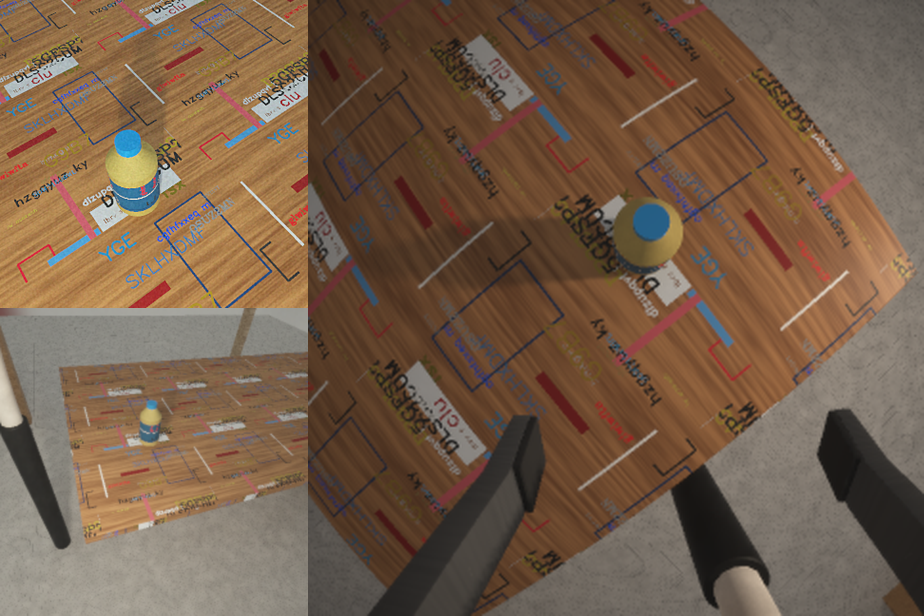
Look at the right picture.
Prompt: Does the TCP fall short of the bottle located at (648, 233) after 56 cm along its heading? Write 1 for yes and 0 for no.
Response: 0

